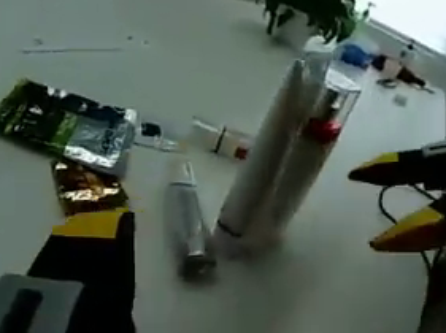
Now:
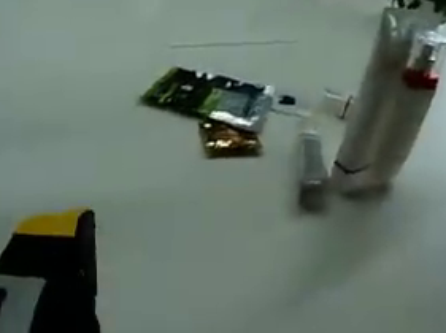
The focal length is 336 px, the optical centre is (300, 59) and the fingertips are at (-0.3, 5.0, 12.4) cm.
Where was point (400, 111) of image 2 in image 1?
[298, 163]
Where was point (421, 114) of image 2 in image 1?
[318, 166]
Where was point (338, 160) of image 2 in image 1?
[223, 220]
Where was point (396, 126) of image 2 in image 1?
[291, 180]
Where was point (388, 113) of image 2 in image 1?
[286, 167]
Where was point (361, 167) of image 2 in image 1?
[250, 230]
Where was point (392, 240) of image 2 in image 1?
[291, 308]
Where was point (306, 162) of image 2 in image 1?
[185, 224]
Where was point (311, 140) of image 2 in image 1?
[188, 192]
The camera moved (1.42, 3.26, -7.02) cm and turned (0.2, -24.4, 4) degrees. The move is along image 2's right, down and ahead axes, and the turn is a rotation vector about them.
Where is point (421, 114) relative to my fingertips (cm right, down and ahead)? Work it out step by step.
Match in image 1: (318, 166)
Lens distortion: too large to triangulate
Estimated depth ~ 31.2 cm
Right of the camera ~ 11.9 cm
Down from the camera ~ 5.5 cm
From the fingertips = (right, down, depth) - fingertips = (11.9, 5.5, 31.2) - (-0.3, 5.0, 12.4) = (12.2, 0.5, 18.8) cm
If I closed now, would that point be between the fingertips? no
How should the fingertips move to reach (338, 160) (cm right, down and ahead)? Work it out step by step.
Match in image 1: (223, 220)
Lens distortion: too large to triangulate
Estimated depth ~ 30.5 cm
Right of the camera ~ 3.6 cm
Down from the camera ~ 9.6 cm
From the fingertips = (right, down, depth) - fingertips = (3.6, 9.6, 30.5) - (-0.3, 5.0, 12.4) = (3.9, 4.6, 18.1) cm
If I closed now, would that point be between the fingertips? no
